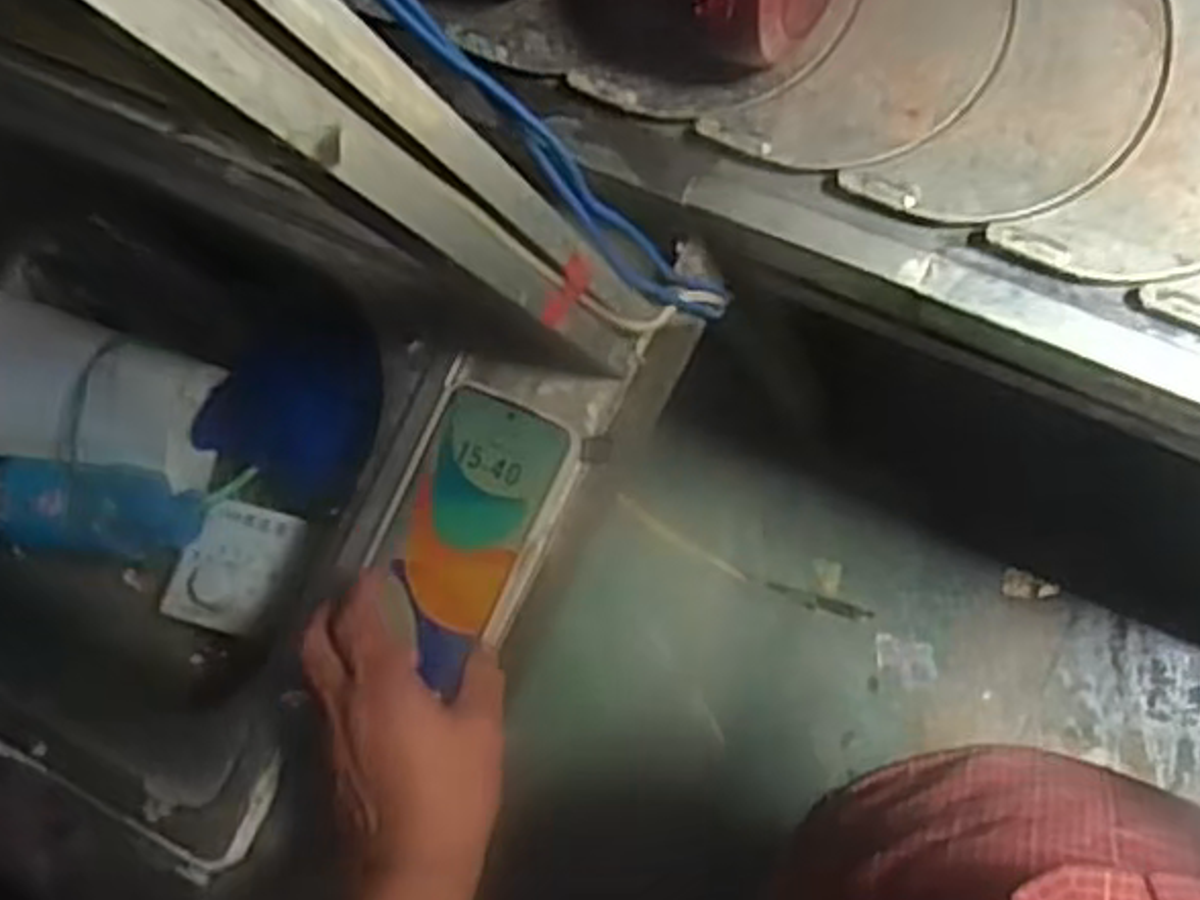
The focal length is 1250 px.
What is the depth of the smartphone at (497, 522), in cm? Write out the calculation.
Opposite edges: (549, 417), (425, 682)
True size parallel to the image plane ≈ 15.4 cm
Apparent size = √((549 - 425)² + (682 - 417)²) = 293 px
Distance from the camera = focal length · true size / apparent size = 1250 · 15.4 / 293 = 65.7 cm
